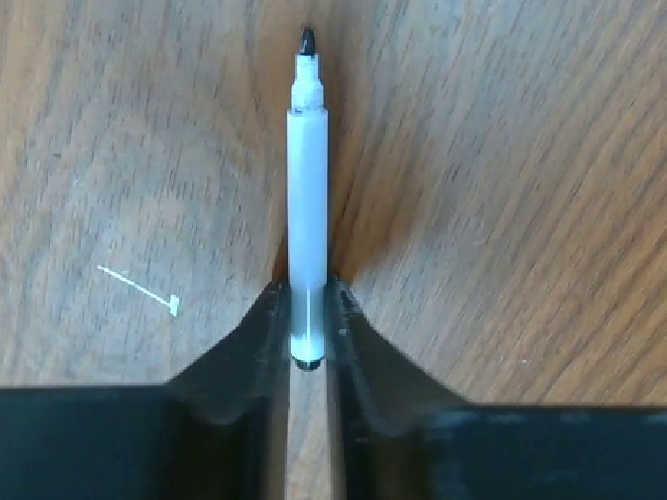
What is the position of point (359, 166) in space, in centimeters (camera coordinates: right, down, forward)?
(0.6, -2.0, 13.5)

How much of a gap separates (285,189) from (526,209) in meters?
0.06

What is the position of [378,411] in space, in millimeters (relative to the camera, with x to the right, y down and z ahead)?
(5, 20, 71)

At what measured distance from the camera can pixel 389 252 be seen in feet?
0.48

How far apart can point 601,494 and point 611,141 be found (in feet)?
0.40

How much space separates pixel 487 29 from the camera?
12.0 centimetres

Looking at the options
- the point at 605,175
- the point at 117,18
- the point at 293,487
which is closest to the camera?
the point at 117,18

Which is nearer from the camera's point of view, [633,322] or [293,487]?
[633,322]

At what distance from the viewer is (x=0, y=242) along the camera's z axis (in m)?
0.14

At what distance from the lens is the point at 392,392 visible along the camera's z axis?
79 mm

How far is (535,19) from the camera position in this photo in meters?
0.12

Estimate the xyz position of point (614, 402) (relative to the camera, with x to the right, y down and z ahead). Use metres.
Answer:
(0.086, 0.046, 0.177)

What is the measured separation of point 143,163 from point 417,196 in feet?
0.22

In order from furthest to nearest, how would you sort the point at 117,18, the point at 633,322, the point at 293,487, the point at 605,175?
the point at 293,487 → the point at 633,322 → the point at 605,175 → the point at 117,18

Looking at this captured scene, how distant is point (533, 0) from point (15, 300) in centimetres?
15.0

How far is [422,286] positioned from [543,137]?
0.158ft

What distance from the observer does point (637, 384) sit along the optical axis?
17.3 cm

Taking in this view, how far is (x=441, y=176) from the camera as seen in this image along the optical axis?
0.14 m

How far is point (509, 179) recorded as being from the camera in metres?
0.14

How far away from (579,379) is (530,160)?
0.07 m

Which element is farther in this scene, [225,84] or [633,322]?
[633,322]

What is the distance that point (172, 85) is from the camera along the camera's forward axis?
0.12 meters

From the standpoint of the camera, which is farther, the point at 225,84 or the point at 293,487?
the point at 293,487
